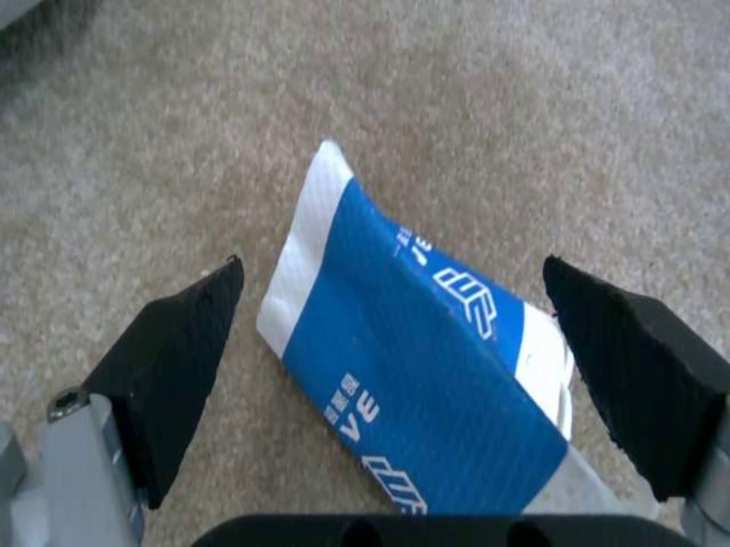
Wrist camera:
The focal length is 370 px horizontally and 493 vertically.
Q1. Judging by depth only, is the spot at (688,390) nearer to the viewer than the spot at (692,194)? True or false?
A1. True.

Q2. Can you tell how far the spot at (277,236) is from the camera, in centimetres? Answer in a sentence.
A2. The image puts the spot at (277,236) at a depth of 17.1 cm.

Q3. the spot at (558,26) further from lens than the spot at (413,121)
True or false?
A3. True.

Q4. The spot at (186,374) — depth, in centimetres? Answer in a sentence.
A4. From the lens, the spot at (186,374) is about 8.8 cm away.

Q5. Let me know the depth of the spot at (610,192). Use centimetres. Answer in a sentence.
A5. The distance between the lens and the spot at (610,192) is 21.8 cm.

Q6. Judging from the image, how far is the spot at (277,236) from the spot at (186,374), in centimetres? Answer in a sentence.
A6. The segment joining the spot at (277,236) and the spot at (186,374) has a length of 8.8 cm.

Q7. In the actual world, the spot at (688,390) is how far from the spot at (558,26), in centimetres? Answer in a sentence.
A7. The actual distance between the spot at (688,390) and the spot at (558,26) is close to 24.7 cm.

